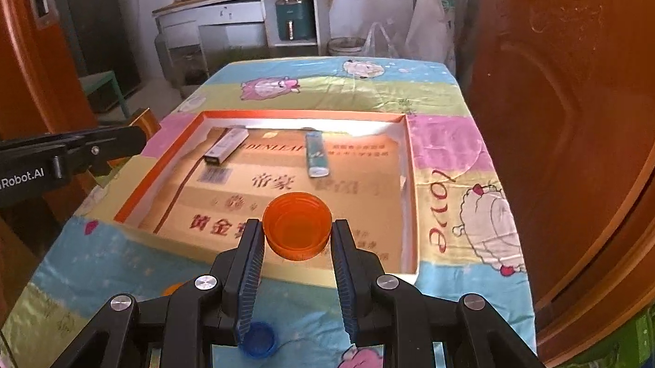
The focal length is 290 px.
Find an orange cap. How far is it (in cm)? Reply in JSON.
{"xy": [297, 227], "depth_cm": 12.2}
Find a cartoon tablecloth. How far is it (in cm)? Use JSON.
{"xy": [449, 137], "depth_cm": 36.0}
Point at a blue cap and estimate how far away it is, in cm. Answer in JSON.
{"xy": [260, 341], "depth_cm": 18.1}
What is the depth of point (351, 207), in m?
0.279
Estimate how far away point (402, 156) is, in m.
0.323
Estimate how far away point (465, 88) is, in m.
1.349
